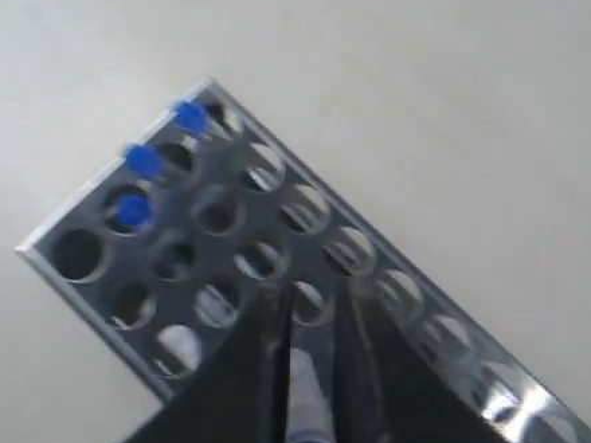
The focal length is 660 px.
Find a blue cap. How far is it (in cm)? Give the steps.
Pixel: (190, 114)
Endpoints: (175, 115), (207, 119)
Span in pixels = √((207 - 175)² + (119 - 115)²) = 32 px
True span ≈ 1.2 cm
Depth = focal length × true span / span in pixels = 660 × 1.2 / 32 = 24.8 cm
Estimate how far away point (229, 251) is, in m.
0.274
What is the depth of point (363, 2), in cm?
41.4
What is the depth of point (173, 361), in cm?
26.3
